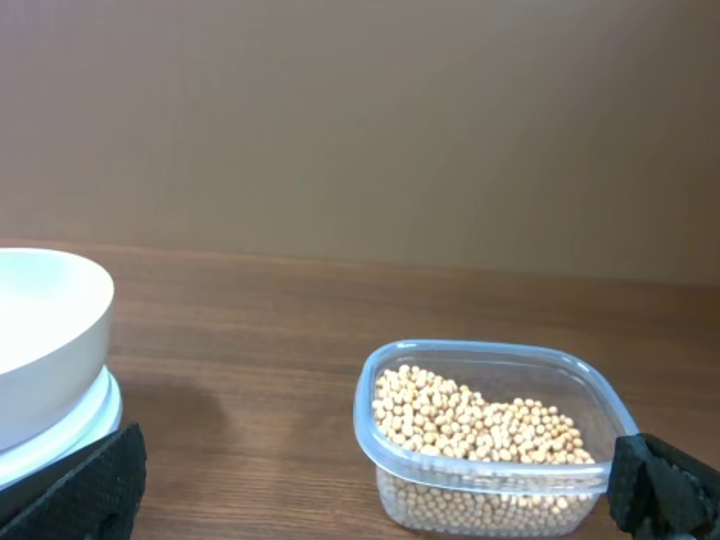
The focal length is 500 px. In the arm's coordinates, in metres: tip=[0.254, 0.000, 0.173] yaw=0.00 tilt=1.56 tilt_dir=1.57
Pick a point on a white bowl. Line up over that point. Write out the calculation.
White bowl: at (5, 306)
Spot straight below the gripper: below the image
Offset right in the image ~ -0.264 m
Offset up in the image ~ 0.233 m
Image right, in the arm's axes = (cos(yaw), sin(yaw)) = (cos(0.00), sin(0.00)) = (1.000, 0.000)
Image up, in the arm's axes = (-sin(yaw), cos(yaw)) = (0.000, 1.000)
Move = offset right * image right + offset up * image up = -0.264 * (1.000, 0.000) + 0.233 * (0.000, 1.000) = (-0.264, 0.233) m
Target = tip + move = (0.254, 0.000) + (-0.264, 0.233) = (-0.010, 0.233) m
Length of the move = sqrt((-0.264)**2 + 0.233**2) = 0.352 m
Lined up before the move (within 0.02 m)? 0.352 >= 0.02, so no
